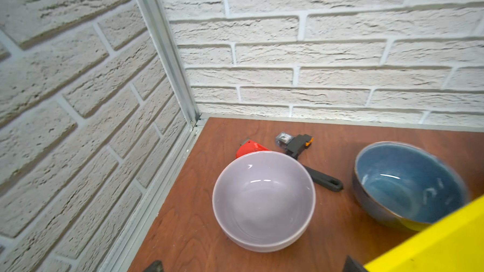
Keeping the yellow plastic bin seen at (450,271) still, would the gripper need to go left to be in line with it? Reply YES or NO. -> NO
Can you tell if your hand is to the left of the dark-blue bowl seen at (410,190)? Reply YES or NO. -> YES
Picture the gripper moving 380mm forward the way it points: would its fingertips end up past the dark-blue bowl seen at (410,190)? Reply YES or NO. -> YES
